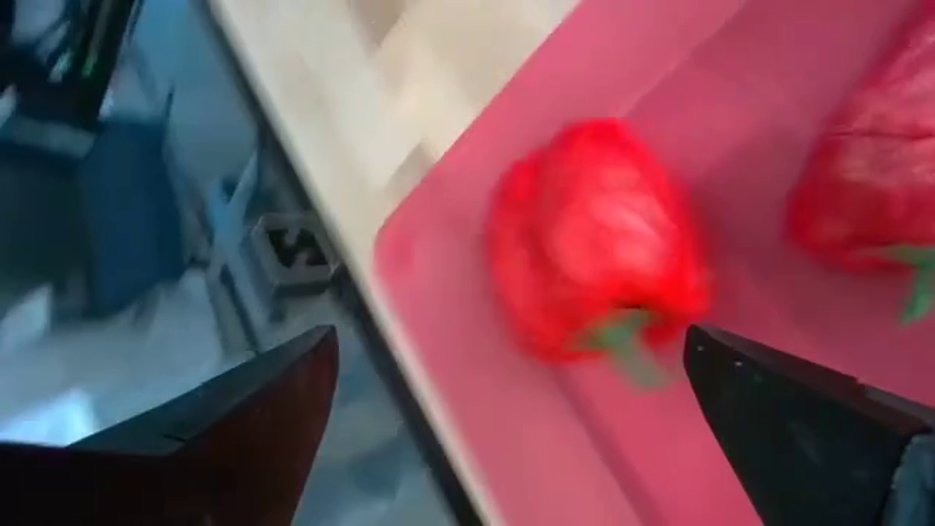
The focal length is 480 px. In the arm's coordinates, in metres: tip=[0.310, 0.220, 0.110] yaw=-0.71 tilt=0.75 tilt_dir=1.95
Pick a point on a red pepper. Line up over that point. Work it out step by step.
Red pepper: pixel (598, 263)
Going straight down, the gripper lands at: (617, 317)
Gap right in the picture ≈ -0.004 m
Gap up in the picture ≈ 0.017 m
Picture right, in the arm's axes = (cos(yaw), sin(yaw)) = (cos(-0.71), sin(-0.71)) = (0.758, -0.652)
Picture up, in the arm's axes = (-sin(yaw), cos(yaw)) = (0.652, 0.758)
Move = gap right · picture right + gap up · picture up = -0.004 · (0.758, -0.652) + 0.017 · (0.652, 0.758) = (0.008, 0.015) m
Goal = tip + move = (0.310, 0.220) + (0.008, 0.015) = (0.318, 0.235) m
Distance to move = √(0.008² + 0.015²) = 0.017 m
Lined up before the move (within 0.02 m)? 0.017 < 0.02, so yes
